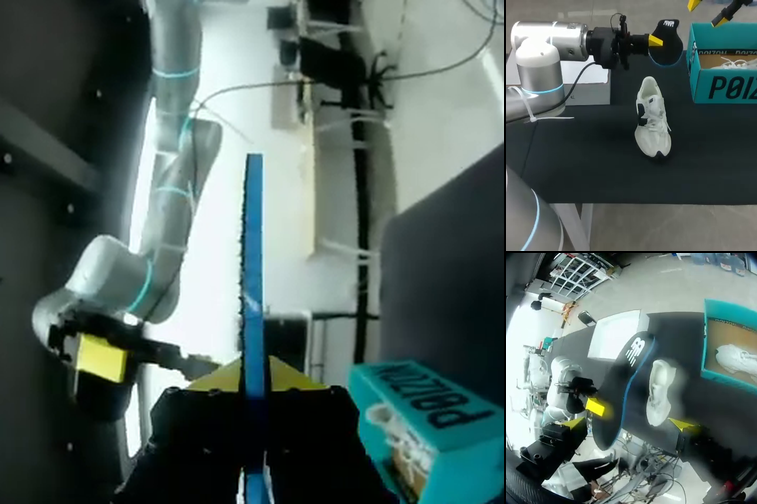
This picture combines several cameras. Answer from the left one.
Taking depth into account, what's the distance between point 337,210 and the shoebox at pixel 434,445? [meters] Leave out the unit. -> 3.23
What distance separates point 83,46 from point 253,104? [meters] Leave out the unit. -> 2.25
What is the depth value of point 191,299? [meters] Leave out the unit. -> 3.12
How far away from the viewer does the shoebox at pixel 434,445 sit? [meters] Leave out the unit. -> 0.24
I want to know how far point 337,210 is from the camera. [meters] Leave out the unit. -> 3.30
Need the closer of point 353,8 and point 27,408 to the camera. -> point 27,408
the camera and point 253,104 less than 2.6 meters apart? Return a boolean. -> false
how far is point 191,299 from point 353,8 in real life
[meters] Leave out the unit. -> 4.32
